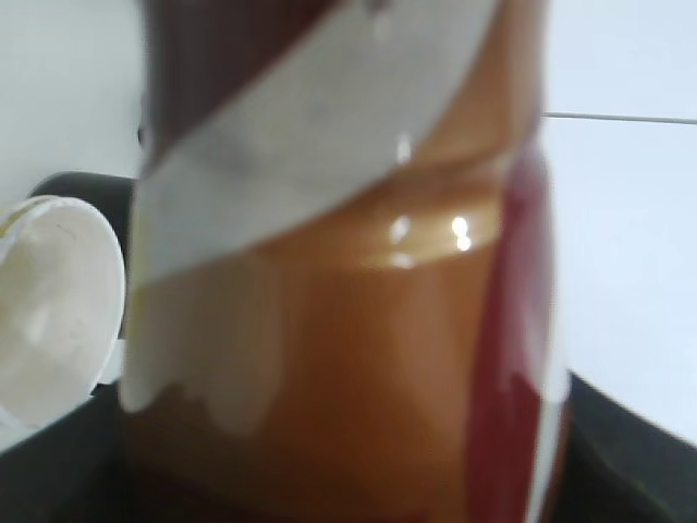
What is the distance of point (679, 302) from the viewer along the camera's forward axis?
461mm

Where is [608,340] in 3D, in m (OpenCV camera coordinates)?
(0.213, 0.082, 0.446)

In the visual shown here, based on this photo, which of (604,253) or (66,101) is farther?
(604,253)

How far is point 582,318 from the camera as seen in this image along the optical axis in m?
0.448

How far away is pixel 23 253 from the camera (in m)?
0.153

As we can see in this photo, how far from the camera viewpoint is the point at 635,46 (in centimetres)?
47.5

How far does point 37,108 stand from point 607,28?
451mm

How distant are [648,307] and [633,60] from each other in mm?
216

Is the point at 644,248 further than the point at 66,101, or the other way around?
the point at 644,248

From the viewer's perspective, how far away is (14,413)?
156mm

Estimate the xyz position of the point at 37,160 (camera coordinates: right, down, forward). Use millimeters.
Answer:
(-141, -37, 243)

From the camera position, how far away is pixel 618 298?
45.2 centimetres

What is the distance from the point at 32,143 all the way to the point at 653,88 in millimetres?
479

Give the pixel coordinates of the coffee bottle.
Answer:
[339, 271]

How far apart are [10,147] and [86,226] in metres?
0.098

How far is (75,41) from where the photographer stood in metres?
0.273

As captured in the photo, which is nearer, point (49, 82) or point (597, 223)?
point (49, 82)

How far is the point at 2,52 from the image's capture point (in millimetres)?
229
